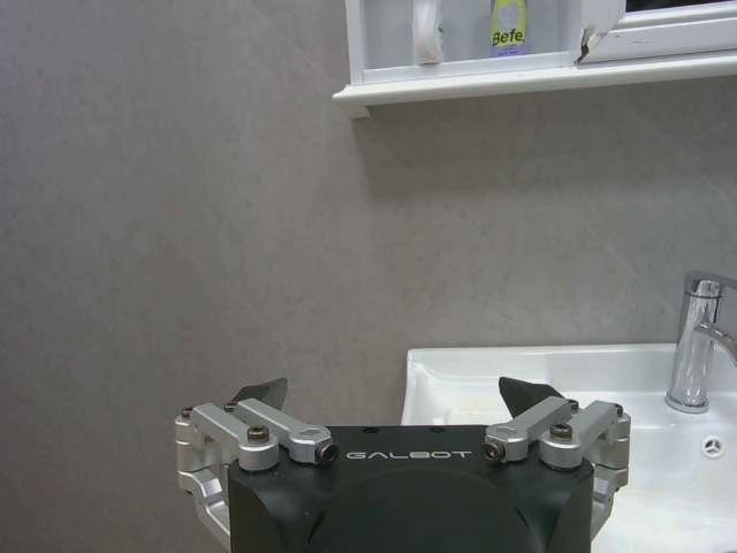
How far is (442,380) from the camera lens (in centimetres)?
69.9

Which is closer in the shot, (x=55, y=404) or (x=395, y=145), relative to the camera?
(x=395, y=145)

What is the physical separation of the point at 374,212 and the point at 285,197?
0.146 m

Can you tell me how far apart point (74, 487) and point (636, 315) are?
108.2 cm

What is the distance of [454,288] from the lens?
71.6 cm

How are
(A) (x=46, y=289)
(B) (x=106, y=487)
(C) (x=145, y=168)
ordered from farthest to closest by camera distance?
(B) (x=106, y=487), (A) (x=46, y=289), (C) (x=145, y=168)

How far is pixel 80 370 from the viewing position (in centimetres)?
83.4

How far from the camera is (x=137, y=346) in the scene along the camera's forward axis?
2.651 feet

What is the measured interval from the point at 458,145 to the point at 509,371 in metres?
0.351

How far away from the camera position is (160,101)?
71.2 centimetres

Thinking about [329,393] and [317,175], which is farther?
[329,393]

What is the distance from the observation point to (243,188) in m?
0.725

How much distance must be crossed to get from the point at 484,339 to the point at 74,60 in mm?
794

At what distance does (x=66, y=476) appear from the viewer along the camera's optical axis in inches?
35.04

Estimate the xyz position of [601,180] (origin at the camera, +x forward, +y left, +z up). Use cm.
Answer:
(65.5, -33.7, 15.0)

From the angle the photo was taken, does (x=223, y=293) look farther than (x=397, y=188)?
Yes

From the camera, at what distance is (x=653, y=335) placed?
2.272ft

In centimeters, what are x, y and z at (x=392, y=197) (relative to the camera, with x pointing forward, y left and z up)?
(69.8, -3.3, 13.2)

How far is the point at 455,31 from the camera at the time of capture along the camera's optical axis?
25.12 inches

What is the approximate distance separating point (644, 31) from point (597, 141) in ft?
0.519

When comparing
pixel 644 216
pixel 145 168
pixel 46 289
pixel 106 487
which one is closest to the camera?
pixel 644 216

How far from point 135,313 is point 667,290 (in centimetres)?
87.4

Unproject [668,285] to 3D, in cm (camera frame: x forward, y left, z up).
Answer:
(67.5, -44.9, -0.3)
